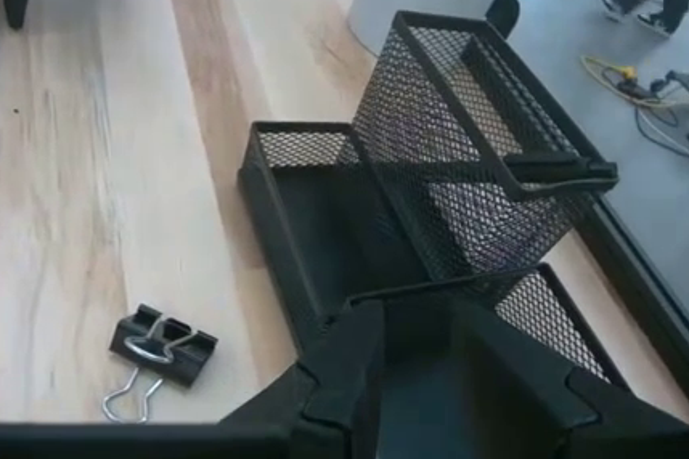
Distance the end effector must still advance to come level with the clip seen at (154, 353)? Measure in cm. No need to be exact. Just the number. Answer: 6
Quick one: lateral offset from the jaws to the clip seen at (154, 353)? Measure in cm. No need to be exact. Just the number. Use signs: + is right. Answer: -9
